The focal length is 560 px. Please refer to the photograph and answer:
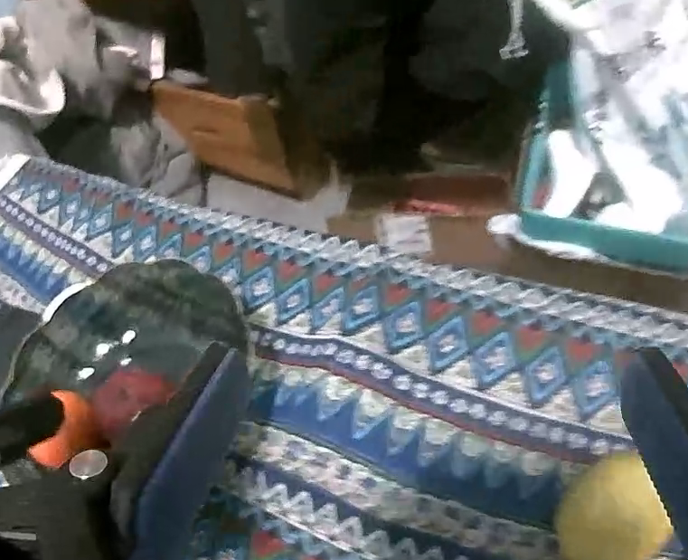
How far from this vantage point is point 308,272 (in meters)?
0.470

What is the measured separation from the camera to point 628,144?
1.623 feet

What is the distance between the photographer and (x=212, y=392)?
103mm

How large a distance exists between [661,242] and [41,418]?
47.8cm

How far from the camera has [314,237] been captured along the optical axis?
19.09 inches

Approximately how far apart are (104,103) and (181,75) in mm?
197

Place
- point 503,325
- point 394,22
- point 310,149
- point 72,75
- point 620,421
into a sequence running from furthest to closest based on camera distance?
point 310,149 → point 72,75 → point 394,22 → point 503,325 → point 620,421

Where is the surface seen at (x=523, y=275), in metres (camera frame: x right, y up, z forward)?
(0.185, 0.003, 0.561)

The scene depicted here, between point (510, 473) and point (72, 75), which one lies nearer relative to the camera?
point (510, 473)

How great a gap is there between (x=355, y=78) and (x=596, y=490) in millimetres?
495

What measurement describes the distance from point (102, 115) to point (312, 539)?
854 mm

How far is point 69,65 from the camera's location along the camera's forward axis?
808 millimetres

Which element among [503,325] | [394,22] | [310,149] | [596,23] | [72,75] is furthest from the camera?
[310,149]

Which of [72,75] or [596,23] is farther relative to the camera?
[72,75]

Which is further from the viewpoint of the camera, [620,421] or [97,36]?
[97,36]

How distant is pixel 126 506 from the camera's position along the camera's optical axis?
2.97 inches

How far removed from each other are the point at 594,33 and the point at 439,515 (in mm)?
418

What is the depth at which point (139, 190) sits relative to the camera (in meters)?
0.570

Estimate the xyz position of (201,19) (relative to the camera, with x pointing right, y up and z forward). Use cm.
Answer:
(-20.7, 34.6, 68.8)

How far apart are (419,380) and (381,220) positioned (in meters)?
0.431

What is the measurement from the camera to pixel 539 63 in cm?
56.2

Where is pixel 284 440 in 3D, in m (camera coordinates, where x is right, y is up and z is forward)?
(-0.042, -0.109, 0.368)

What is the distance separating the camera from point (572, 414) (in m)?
0.355
